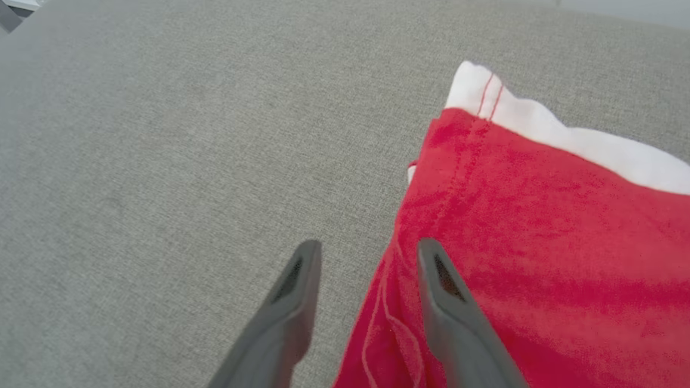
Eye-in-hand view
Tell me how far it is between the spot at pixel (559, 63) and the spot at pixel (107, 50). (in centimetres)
The 3D distance between the spot at pixel (559, 63) and the spot at pixel (107, 50) comes to 34.3 centimeters.
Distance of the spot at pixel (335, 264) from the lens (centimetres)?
The spot at pixel (335, 264) lies at roughly 17.6 centimeters from the camera.
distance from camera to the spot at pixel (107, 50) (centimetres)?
In this image, the depth of the spot at pixel (107, 50) is roughly 33.3 centimeters.
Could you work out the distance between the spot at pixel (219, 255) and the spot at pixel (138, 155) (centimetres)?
The spot at pixel (219, 255) and the spot at pixel (138, 155) are 10.2 centimeters apart.
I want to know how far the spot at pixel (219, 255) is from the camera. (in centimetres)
Looking through the camera, the spot at pixel (219, 255) is about 19.5 centimeters away.
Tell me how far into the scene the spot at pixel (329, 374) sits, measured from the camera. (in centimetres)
The z-distance from the camera to the spot at pixel (329, 374) is 15.1 centimeters.
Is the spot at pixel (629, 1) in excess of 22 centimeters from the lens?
yep
